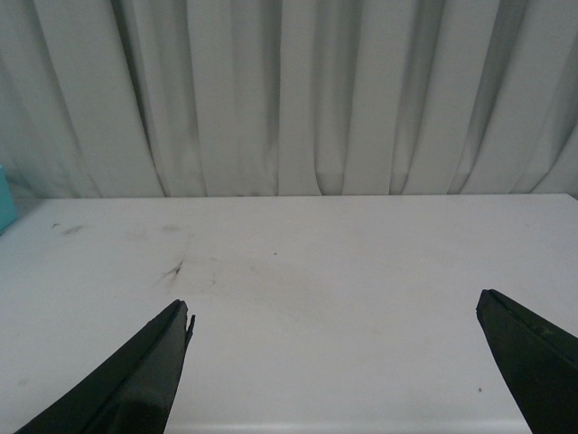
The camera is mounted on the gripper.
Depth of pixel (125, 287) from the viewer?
19.6in
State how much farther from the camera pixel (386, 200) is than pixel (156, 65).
6.5in
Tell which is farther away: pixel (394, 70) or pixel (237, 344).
pixel (394, 70)
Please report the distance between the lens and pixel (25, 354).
15.9in
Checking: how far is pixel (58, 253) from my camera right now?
22.2in
